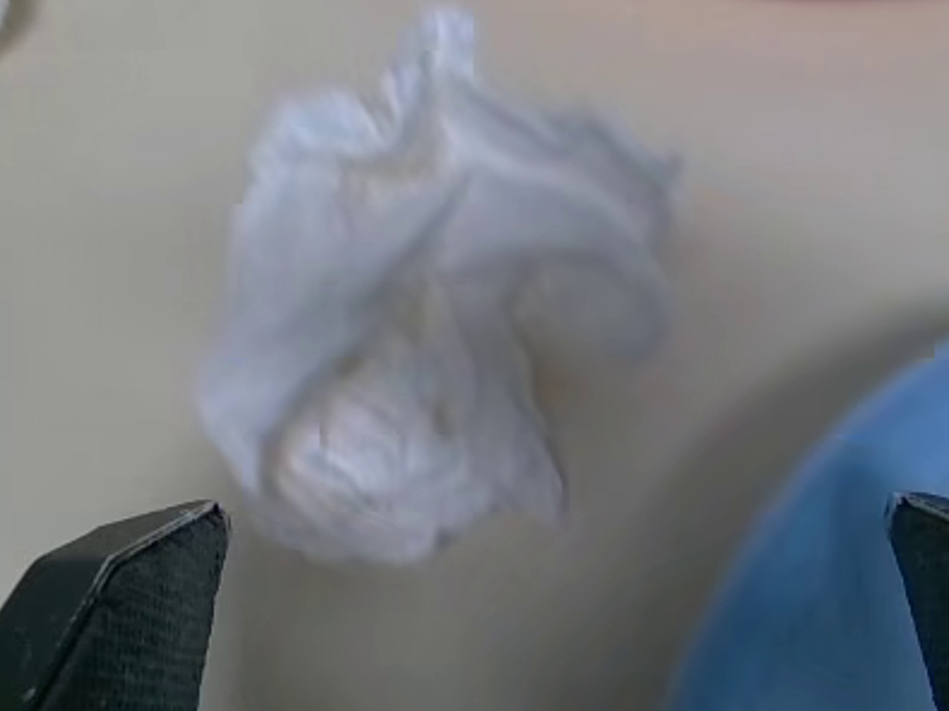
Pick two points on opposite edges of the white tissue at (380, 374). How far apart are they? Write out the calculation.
Physical size ≈ 6.4 cm
Edges: (283, 541), (534, 112)
Apparent size = √((534 − 283)² + (541 − 112)²) = 497 px
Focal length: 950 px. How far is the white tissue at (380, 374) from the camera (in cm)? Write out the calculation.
Depth = focal length × physical size / apparent size = 950 × 6.4 / 497 = 12.2 cm
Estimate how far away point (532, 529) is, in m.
0.130
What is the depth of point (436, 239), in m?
0.119
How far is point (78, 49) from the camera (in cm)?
16.2
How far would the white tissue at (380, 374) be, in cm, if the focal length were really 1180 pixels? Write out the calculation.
Depth = focal length × physical size / apparent size = 1180 × 6.4 / 497 = 15.2 cm
